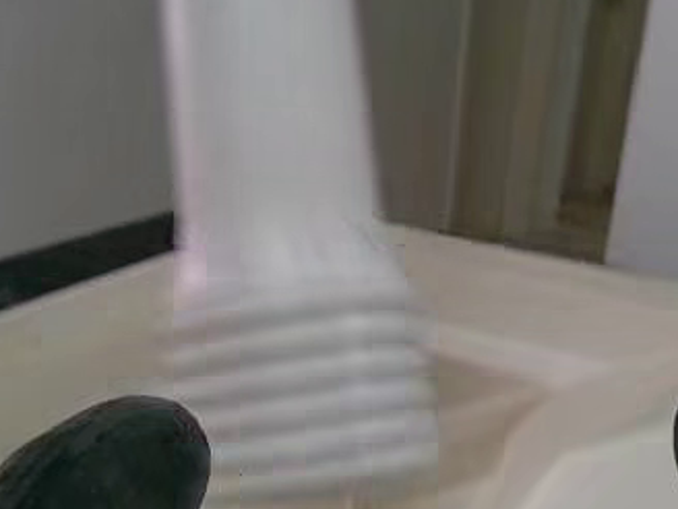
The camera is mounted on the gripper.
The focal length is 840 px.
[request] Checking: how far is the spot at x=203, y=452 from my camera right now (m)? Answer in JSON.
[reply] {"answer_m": 0.097}
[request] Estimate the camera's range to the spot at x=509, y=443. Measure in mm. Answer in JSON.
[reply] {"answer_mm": 290}
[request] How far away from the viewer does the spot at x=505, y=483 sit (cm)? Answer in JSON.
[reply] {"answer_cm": 26.8}
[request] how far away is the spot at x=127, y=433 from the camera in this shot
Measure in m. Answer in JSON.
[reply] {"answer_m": 0.085}
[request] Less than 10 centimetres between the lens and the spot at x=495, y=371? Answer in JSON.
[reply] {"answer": false}
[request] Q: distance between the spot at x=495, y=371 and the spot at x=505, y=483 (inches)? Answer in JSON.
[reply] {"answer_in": 2.9}
